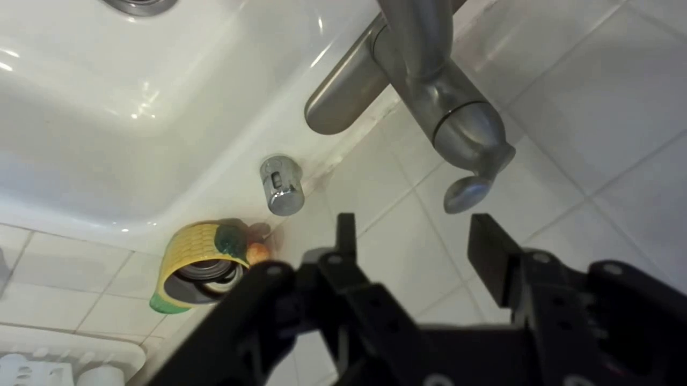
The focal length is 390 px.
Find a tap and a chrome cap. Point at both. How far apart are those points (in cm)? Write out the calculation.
Tap: pixel (429, 101), depth ≈ 29.6 cm
Chrome cap: pixel (283, 186), depth ≈ 44.0 cm
Offset across the image ≈ 14.6 cm
Depth offset = 44.0 − 29.6 = 14.4 cm
Straight-line distance = √(offset across the image² + depth offset²) = √(14.6² + 14.4²) = 20.5 cm
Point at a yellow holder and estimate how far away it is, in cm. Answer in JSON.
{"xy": [193, 258], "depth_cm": 46.9}
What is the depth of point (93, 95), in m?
0.56
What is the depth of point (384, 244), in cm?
41.0
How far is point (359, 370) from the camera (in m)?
0.08
